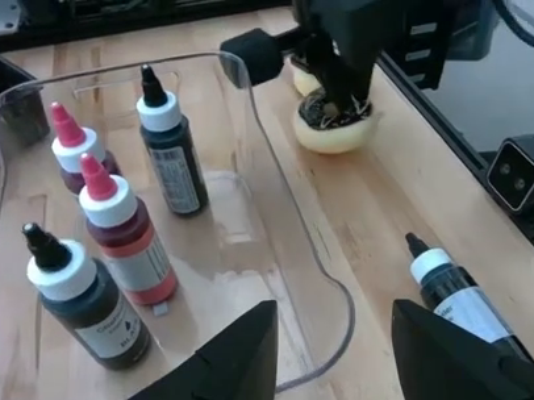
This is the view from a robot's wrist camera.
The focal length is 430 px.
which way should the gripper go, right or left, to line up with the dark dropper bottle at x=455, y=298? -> right
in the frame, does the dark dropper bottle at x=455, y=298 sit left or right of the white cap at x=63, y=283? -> right
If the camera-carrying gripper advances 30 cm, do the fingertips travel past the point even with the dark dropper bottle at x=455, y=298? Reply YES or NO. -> YES.
